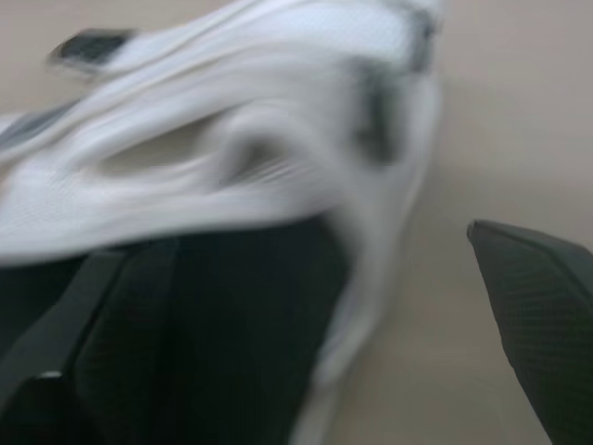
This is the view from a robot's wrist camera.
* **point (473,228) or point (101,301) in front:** Point (101,301)
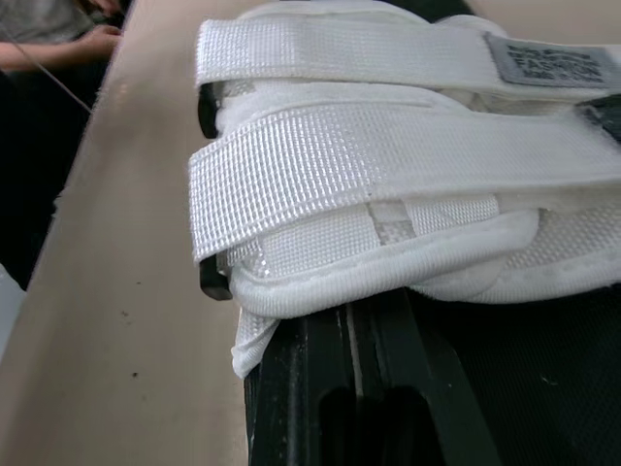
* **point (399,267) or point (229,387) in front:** Point (399,267)
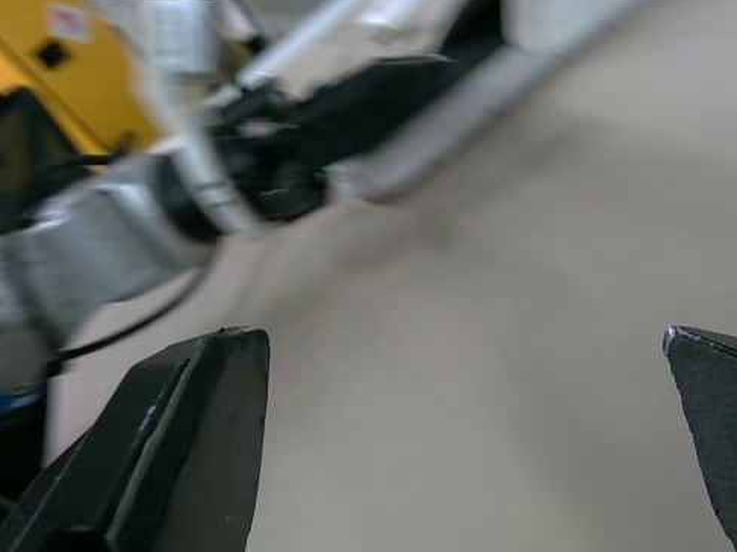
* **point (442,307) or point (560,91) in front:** Point (442,307)
